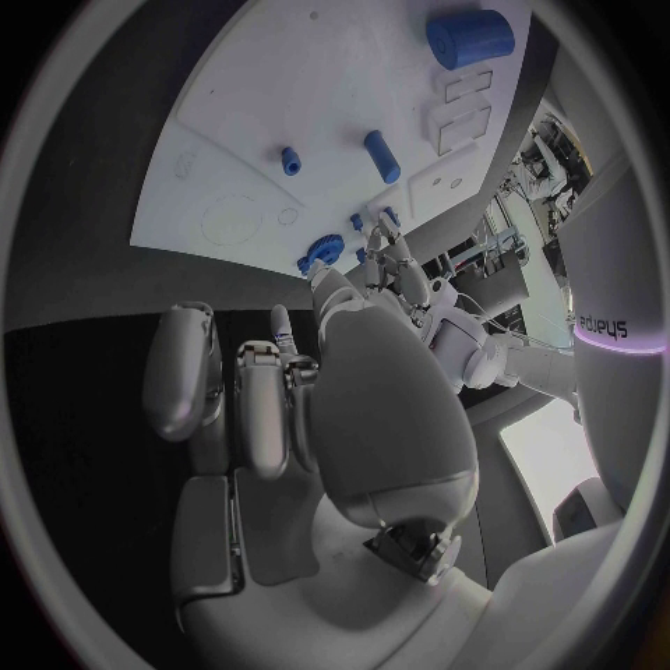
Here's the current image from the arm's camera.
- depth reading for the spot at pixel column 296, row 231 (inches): 8.7
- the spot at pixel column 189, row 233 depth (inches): 5.5
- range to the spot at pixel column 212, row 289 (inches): 9.8
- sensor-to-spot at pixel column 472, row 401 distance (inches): 83.8
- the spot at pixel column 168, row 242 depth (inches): 5.2
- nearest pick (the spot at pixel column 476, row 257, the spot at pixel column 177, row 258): spot at pixel column 177, row 258
